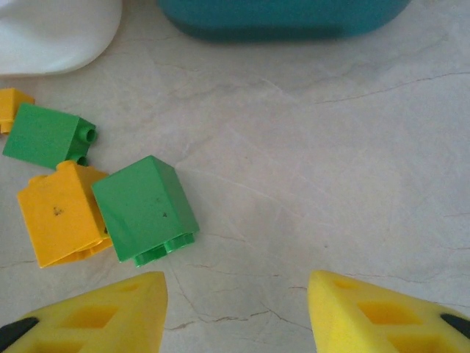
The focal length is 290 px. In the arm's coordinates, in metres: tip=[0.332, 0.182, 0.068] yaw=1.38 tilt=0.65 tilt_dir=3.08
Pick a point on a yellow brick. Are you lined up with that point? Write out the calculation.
Yellow brick: at (64, 222)
Spot straight below the gripper: (246, 266)
Gap right in the image ≈ -0.080 m
Gap up in the image ≈ 0.022 m
Image right, in the arm's axes = (cos(yaw), sin(yaw)) = (cos(1.38), sin(1.38)) = (0.190, 0.982)
Image up, in the arm's axes = (-sin(yaw), cos(yaw)) = (-0.982, 0.190)
Move = gap right × image right + gap up × image up = -0.080 × (0.190, 0.982) + 0.022 × (-0.982, 0.190) = (-0.037, -0.074) m
Goal = tip + move = (0.332, 0.182) + (-0.037, -0.074) = (0.295, 0.108) m
Distance to move = √((-0.037)² + (-0.074)²) = 0.083 m
Lined up (within 0.02 m)? 0.083 ≥ 0.02, so no
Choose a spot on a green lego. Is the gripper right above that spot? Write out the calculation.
Green lego: at (145, 209)
Spot straight below the gripper: (246, 266)
Gap right in the image ≈ -0.042 m
Gap up in the image ≈ 0.028 m
Image right, in the arm's axes = (cos(yaw), sin(yaw)) = (cos(1.38), sin(1.38)) = (0.190, 0.982)
Image up, in the arm's axes = (-sin(yaw), cos(yaw)) = (-0.982, 0.190)
Move = gap right × image right + gap up × image up = -0.042 × (0.190, 0.982) + 0.028 × (-0.982, 0.190) = (-0.035, -0.036) m
Goal = tip + move = (0.332, 0.182) + (-0.035, -0.036) = (0.297, 0.146) m
Distance to move = √((-0.035)² + (-0.036)²) = 0.050 m
Lined up (within 0.02 m)? 0.050 ≥ 0.02, so no
